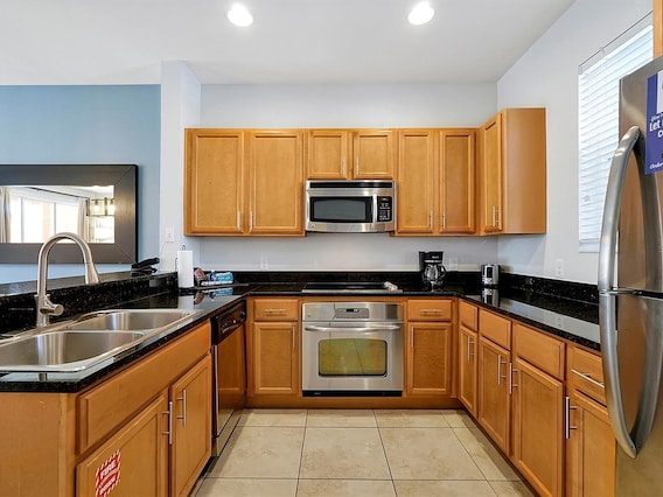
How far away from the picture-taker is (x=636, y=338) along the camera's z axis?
99cm

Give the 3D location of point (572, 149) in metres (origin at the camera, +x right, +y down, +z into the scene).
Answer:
(1.52, -0.62, 2.45)

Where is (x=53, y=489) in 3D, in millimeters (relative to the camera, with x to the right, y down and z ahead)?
(-702, 608, 964)

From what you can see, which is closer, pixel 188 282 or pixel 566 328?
pixel 566 328

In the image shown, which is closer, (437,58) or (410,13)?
(410,13)

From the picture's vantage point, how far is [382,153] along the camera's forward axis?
3324mm

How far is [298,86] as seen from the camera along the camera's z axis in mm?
3598

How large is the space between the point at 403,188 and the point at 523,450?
2082 millimetres

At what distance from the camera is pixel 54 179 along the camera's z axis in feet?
12.0

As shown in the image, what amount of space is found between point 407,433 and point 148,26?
3329 millimetres

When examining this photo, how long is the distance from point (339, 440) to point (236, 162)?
2.31 metres

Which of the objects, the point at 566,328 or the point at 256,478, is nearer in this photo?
the point at 566,328

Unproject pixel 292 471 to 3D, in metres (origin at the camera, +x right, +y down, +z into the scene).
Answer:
(-0.22, 1.26, 2.17)

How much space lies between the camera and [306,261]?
364cm

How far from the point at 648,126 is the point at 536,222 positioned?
1.90 m

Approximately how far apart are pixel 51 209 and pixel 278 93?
95.6 inches

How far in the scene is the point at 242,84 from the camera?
3582 mm

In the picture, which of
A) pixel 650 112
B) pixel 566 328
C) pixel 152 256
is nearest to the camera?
pixel 650 112

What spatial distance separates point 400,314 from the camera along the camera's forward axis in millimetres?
2981

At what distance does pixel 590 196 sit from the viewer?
2302 mm

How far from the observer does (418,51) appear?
3.03 metres

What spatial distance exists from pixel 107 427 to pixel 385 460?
168 centimetres

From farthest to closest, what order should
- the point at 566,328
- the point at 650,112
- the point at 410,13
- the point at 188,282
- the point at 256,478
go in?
the point at 188,282 → the point at 410,13 → the point at 256,478 → the point at 566,328 → the point at 650,112
